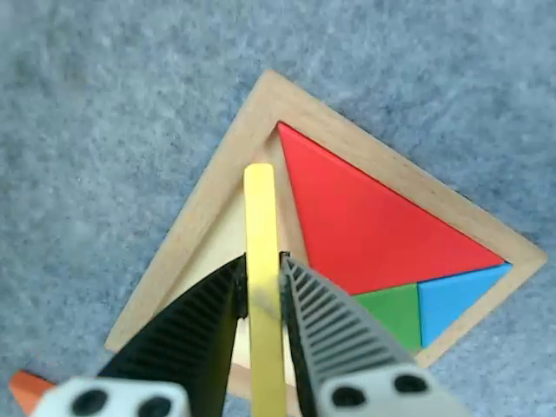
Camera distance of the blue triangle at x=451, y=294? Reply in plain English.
About 14.7 centimeters from the camera.

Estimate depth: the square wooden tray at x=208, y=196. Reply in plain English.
Estimated at 12.6 centimeters.

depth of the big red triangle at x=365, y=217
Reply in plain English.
Approximately 13.0 centimeters.

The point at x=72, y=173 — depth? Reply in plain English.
13.0 centimeters from the camera.

